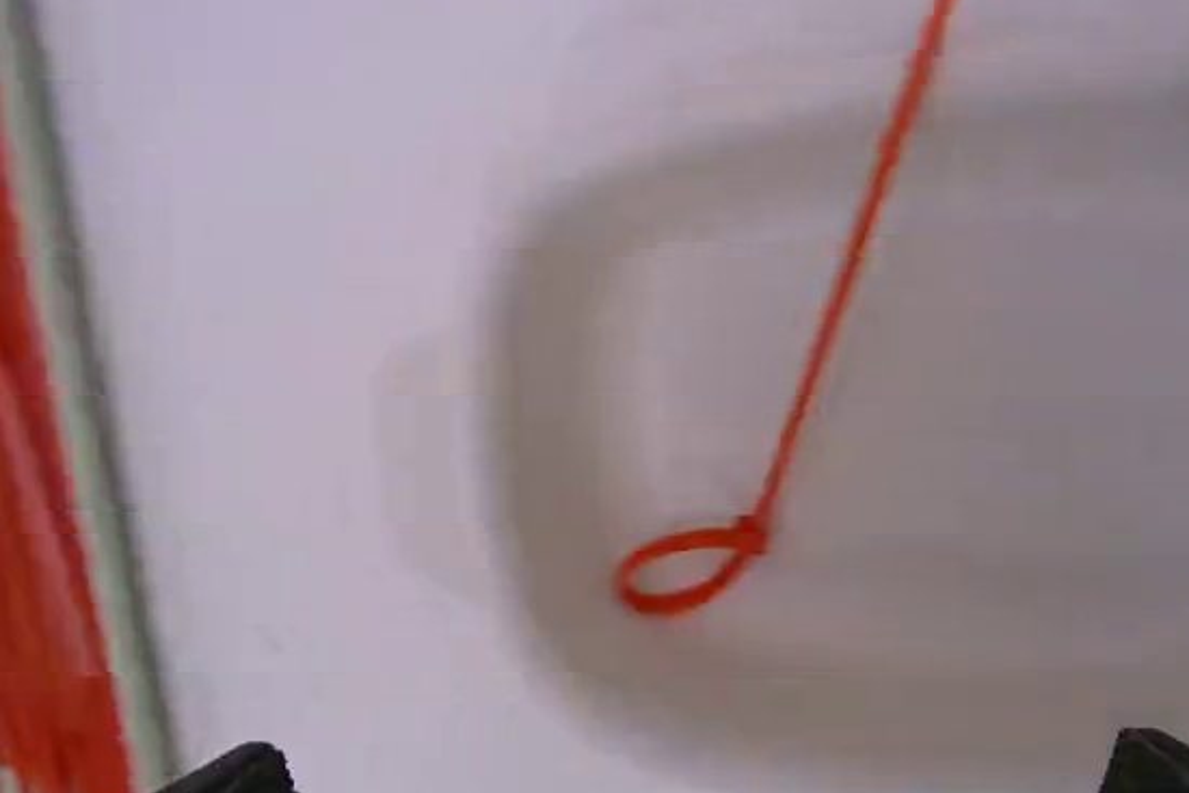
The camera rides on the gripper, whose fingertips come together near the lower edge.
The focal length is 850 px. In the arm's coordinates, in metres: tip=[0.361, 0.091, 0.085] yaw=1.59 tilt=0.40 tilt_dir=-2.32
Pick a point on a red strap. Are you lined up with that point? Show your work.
Red strap: at (742, 541)
Going straight down, the gripper lands at: (846, 534)
Offset right in the picture ≈ -0.026 m
Offset up in the picture ≈ -0.003 m
Picture right, in the arm's axes = (cos(yaw), sin(yaw)) = (cos(1.59), sin(1.59)) = (-0.019, 1.000)
Picture up, in the arm's axes = (-sin(yaw), cos(yaw)) = (-1.000, -0.019)
Move = offset right · picture right + offset up · picture up = -0.026 · (-0.019, 1.000) + (-0.003) · (-1.000, -0.019) = (0.003, -0.026) m
Goal = tip + move = (0.361, 0.091) + (0.003, -0.026) = (0.364, 0.065) m
Length of the move = √(0.003² + (-0.026)²) = 0.026 m
Lined up (within 0.02 m)? 0.026 ≥ 0.02, so no
